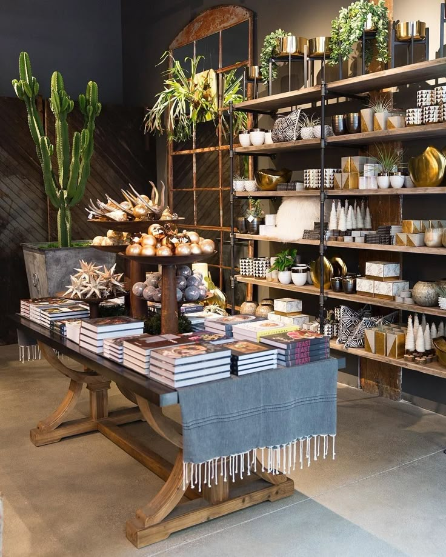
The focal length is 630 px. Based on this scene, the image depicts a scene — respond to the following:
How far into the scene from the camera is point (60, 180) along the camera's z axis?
6.34 m

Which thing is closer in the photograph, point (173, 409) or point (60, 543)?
point (60, 543)

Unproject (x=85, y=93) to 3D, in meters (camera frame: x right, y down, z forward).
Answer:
(-1.60, -2.15, 7.34)

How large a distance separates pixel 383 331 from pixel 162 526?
2183 mm

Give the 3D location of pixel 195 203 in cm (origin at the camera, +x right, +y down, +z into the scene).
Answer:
(-29, -78, 654)

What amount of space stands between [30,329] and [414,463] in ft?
7.24

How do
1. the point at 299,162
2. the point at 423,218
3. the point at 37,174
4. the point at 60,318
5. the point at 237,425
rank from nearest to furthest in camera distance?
the point at 237,425, the point at 60,318, the point at 423,218, the point at 299,162, the point at 37,174

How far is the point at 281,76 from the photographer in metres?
5.29

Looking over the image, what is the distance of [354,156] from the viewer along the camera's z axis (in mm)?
4461

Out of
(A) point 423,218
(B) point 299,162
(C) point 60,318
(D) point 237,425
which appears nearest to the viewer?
(D) point 237,425

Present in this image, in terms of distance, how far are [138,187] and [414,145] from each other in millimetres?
3752

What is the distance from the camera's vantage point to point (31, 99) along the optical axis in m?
6.14

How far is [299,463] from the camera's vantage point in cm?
343

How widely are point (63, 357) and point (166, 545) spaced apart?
11.5 feet

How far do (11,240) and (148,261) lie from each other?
13.5 ft

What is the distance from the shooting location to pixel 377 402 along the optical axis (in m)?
4.47

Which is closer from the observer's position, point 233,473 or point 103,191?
point 233,473

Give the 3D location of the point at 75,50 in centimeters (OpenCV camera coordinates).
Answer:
(-170, -264, 730)

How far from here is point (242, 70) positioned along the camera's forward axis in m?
5.70

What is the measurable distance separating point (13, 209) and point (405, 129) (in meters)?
4.18

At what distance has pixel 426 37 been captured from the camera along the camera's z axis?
13.3ft

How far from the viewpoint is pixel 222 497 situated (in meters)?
2.87

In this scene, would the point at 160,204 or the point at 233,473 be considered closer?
the point at 233,473
